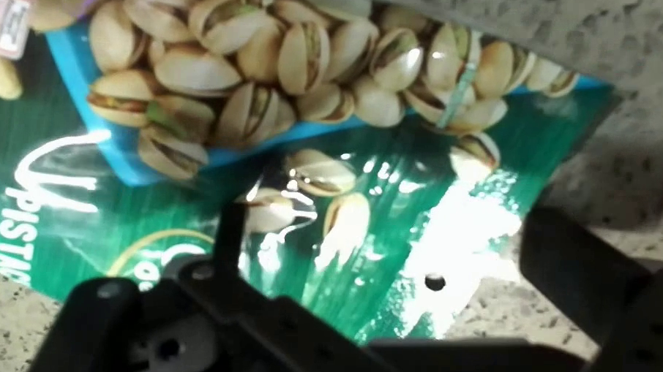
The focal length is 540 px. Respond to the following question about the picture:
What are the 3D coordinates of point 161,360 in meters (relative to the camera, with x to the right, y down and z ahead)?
(-0.036, 0.037, 0.113)

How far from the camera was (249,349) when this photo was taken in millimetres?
90

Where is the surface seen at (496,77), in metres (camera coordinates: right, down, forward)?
(0.038, -0.025, 0.128)

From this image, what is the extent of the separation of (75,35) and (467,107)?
97 millimetres

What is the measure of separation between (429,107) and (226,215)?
60 millimetres

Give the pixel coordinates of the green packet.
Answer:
(227, 120)

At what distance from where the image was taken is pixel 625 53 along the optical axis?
14.2cm

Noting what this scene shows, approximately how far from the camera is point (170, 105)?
13.4 cm

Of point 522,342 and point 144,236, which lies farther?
point 144,236

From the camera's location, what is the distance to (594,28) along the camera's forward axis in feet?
0.463

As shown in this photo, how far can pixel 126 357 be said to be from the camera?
0.355 ft

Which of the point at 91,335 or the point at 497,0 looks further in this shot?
the point at 497,0

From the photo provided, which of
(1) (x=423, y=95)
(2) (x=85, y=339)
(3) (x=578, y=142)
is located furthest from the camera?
(3) (x=578, y=142)

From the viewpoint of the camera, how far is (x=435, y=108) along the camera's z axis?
129mm

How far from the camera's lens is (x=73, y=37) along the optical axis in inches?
4.99

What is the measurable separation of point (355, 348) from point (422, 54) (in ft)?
0.228

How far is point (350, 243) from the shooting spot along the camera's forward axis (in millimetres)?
141

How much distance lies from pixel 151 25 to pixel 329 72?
46 mm
